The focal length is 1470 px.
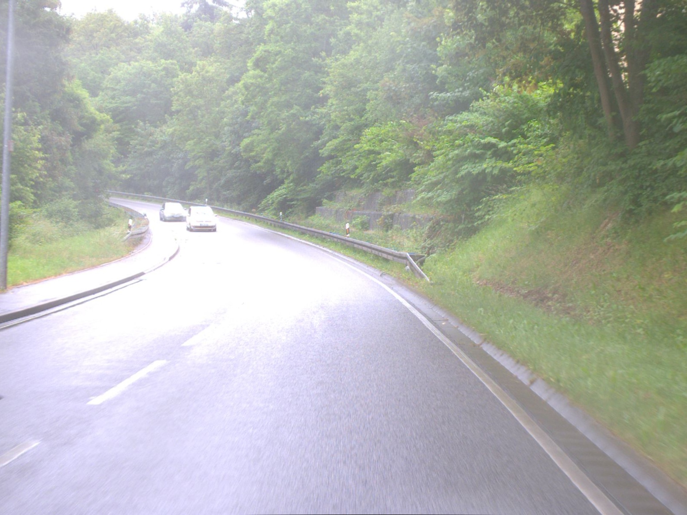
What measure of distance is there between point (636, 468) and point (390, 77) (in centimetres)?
5556

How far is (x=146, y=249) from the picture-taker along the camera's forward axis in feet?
183

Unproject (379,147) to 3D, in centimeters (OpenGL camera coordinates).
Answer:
(172, 524, -7029)

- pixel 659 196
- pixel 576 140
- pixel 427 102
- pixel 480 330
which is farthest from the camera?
pixel 427 102

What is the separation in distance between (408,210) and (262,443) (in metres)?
48.2

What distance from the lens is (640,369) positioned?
519 inches

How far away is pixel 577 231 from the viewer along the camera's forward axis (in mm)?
32099

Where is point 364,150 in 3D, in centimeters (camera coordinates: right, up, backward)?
(105, 532, -7359)

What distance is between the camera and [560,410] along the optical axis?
1232 cm

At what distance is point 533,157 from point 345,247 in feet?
79.3

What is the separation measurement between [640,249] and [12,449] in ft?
61.0

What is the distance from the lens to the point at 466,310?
23901 mm

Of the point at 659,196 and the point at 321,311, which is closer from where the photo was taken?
the point at 321,311

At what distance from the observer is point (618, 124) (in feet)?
97.8

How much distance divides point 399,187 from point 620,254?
124 ft

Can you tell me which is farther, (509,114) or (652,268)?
(509,114)

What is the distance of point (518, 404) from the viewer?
1262cm

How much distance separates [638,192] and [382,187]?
142 feet

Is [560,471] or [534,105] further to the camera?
[534,105]

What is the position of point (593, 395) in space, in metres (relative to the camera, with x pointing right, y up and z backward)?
(2.05, -1.12, -12.02)

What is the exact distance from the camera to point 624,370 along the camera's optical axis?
13.7m

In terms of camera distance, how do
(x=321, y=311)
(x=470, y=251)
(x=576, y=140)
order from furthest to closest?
(x=470, y=251), (x=576, y=140), (x=321, y=311)

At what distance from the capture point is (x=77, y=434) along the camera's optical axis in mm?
10681
